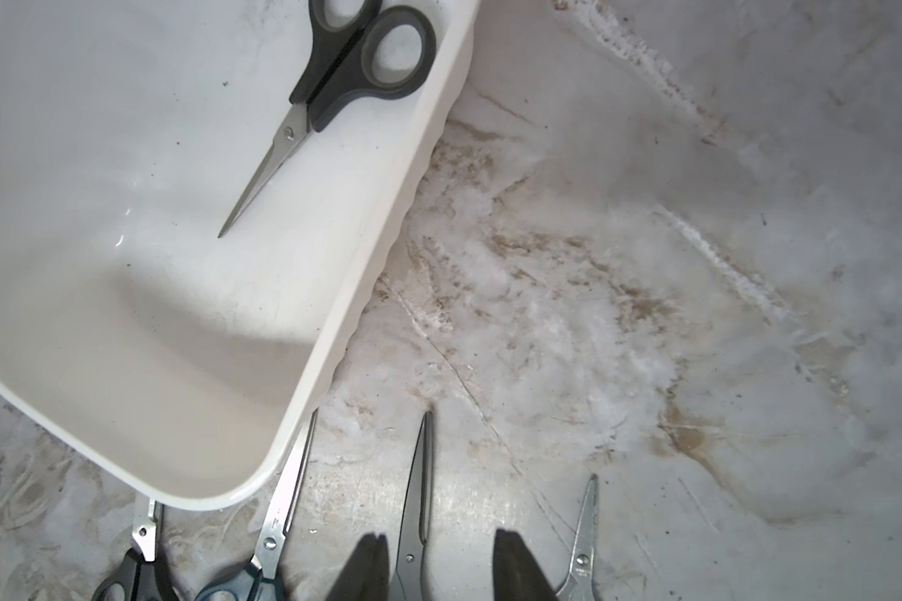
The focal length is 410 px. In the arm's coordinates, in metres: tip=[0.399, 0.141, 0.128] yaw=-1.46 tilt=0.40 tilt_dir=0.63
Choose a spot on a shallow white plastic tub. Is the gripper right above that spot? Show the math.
Shallow white plastic tub: at (162, 341)
Going straight down, the gripper lands at: (492, 402)
Error right in the picture ≈ -0.184 m
Error up in the picture ≈ 0.022 m
Picture right, in the arm's axes = (cos(yaw), sin(yaw)) = (cos(-1.46), sin(-1.46)) = (0.111, -0.994)
Picture up, in the arm's axes = (-sin(yaw), cos(yaw)) = (0.994, 0.111)
Move = error right × picture right + error up × picture up = -0.184 × (0.111, -0.994) + 0.022 × (0.994, 0.111) = (0.001, 0.185) m
Target = tip + move = (0.399, 0.141) + (0.001, 0.185) = (0.400, 0.326) m
Length of the move = √(0.001² + 0.185²) = 0.185 m
Lined up (within 0.02 m)? 0.185 ≥ 0.02, so no
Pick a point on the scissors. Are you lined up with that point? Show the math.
Scissors: at (338, 78)
Going straight down, the gripper lands at: (492, 402)
Error right in the picture ≈ -0.070 m
Error up in the picture ≈ 0.140 m
Picture right, in the arm's axes = (cos(yaw), sin(yaw)) = (cos(-1.46), sin(-1.46)) = (0.111, -0.994)
Picture up, in the arm's axes = (-sin(yaw), cos(yaw)) = (0.994, 0.111)
Move = error right × picture right + error up × picture up = -0.070 × (0.111, -0.994) + 0.140 × (0.994, 0.111) = (0.131, 0.085) m
Target = tip + move = (0.399, 0.141) + (0.131, 0.085) = (0.530, 0.226) m
Length of the move = √(0.131² + 0.085²) = 0.156 m
Lined up (within 0.02 m)? 0.156 ≥ 0.02, so no
